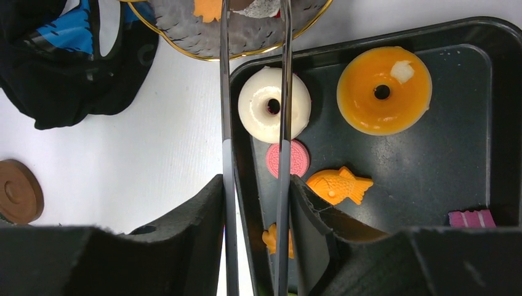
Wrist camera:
the black tray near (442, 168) forward offset from the fingertips along the gripper's axis (cm) ... 5
gripper lateral delta to the black cloth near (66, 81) (cm) ... 20 left
fingertip plane to the black cloth (cm) ... 15
lateral gap from the jaws to the black tray (cm) ... 16 right
